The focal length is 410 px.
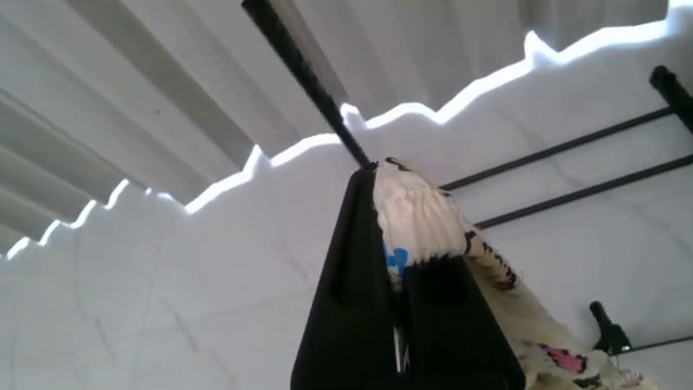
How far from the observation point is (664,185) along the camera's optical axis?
35.92 inches

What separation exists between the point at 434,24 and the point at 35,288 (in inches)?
70.46

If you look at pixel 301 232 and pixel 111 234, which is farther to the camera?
pixel 111 234

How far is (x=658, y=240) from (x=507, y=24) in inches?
24.72

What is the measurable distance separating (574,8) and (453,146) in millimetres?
461

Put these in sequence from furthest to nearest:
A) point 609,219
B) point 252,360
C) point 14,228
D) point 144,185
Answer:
1. point 14,228
2. point 144,185
3. point 252,360
4. point 609,219

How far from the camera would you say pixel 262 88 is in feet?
3.837

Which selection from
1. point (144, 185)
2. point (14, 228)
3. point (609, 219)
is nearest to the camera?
point (609, 219)

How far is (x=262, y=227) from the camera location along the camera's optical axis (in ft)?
4.410

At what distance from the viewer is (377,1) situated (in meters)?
0.974

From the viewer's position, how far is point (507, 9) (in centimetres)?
102.5

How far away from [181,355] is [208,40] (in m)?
0.904

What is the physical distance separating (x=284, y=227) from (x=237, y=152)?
0.967 ft

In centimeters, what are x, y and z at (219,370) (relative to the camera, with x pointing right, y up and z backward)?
(-35.5, -49.1, -114.6)

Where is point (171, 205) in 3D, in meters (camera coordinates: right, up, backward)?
(-0.665, -0.040, -1.551)

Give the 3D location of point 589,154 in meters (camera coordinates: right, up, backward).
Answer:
(0.610, 0.103, -1.019)

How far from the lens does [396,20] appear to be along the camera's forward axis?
100.7cm

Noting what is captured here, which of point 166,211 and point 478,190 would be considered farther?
point 166,211

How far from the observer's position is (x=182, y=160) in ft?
4.257

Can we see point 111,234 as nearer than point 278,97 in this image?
No

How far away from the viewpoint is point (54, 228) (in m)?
1.774

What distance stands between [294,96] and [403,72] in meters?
0.321

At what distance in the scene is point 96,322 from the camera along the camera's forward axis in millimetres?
1424
